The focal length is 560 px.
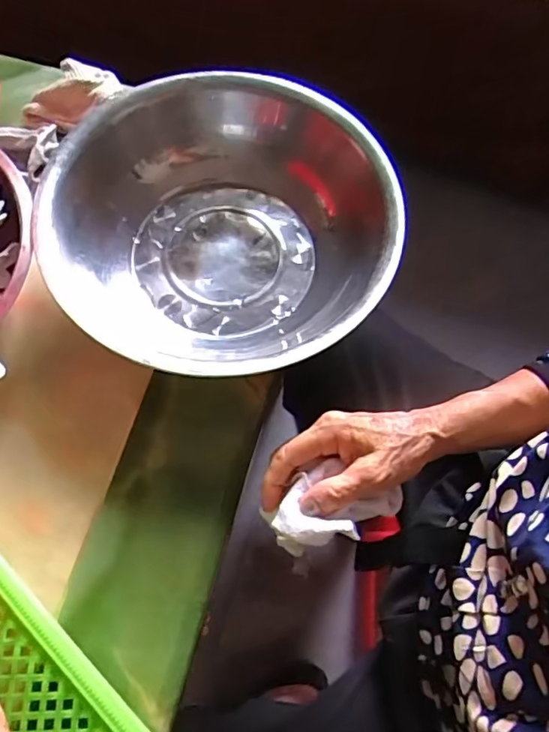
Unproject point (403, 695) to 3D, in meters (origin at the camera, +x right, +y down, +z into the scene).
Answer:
(0.105, 0.269, 0.457)

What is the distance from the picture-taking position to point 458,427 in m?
0.40

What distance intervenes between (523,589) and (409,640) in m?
0.18

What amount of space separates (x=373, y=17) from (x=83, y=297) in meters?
0.77

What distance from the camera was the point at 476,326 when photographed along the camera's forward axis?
1207 mm

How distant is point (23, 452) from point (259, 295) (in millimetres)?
230

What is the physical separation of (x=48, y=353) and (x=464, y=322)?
952 millimetres

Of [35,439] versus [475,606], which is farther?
[35,439]

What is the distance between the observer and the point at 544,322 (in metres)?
1.21

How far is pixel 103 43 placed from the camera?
1.25m

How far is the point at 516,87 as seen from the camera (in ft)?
3.39

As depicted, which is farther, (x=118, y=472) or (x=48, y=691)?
(x=118, y=472)

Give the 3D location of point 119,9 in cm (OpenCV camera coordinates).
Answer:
(-30.9, -71.1, 111.4)

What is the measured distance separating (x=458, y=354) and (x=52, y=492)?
979 millimetres

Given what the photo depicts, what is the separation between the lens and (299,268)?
1.641 feet

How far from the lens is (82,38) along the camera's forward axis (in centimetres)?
125.7

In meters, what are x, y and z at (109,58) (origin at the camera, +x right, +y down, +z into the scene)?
(-0.383, -0.715, 1.301)

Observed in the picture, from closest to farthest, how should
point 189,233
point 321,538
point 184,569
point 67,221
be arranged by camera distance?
point 321,538, point 184,569, point 67,221, point 189,233

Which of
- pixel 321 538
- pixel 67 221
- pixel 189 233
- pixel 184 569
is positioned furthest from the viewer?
pixel 189 233

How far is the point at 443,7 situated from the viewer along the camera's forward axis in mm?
894

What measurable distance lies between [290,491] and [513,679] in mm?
167

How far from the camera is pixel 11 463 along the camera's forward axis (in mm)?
429
